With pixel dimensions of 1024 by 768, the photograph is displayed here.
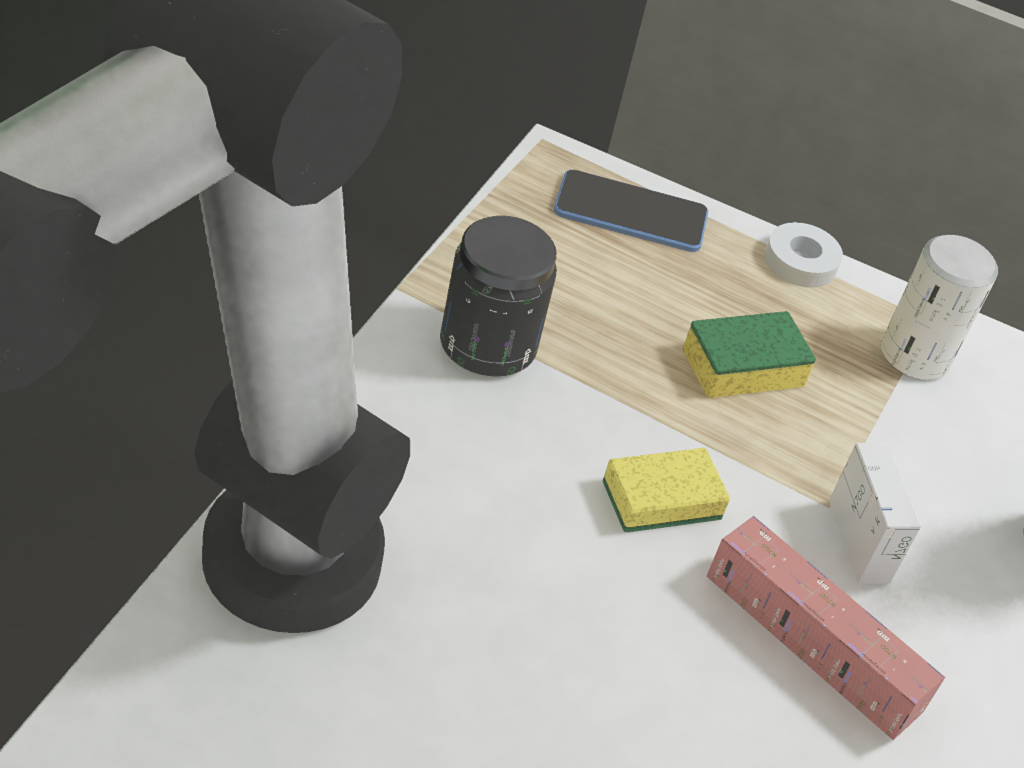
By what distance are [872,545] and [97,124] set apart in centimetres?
72.7

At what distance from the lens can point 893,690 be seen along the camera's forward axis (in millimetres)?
1156

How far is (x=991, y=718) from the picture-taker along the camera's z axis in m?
1.209

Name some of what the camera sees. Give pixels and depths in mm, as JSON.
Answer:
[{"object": "jar", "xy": [498, 295], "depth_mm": 1298}, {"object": "sponge", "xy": [748, 354], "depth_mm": 1389}]

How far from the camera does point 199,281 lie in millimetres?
2277

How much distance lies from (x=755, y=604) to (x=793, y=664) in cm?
5.2

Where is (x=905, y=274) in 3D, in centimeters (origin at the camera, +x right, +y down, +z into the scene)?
(47.9, -13.3, 197.1)

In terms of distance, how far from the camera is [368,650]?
45.65 inches

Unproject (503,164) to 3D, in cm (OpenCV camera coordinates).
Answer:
(-0.8, -21.3, 157.4)

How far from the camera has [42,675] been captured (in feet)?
5.915

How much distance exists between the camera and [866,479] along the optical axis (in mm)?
1263

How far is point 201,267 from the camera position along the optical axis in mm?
2298

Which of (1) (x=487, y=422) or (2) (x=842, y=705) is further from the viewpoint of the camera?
(1) (x=487, y=422)

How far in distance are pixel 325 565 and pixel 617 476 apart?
0.255 metres

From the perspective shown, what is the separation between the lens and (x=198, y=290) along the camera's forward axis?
89.16 inches

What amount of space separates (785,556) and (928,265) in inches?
12.56

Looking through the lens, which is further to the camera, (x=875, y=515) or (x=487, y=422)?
(x=487, y=422)

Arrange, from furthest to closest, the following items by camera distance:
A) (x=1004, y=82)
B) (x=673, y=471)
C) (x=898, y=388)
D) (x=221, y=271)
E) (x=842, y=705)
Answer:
(x=1004, y=82), (x=898, y=388), (x=673, y=471), (x=842, y=705), (x=221, y=271)
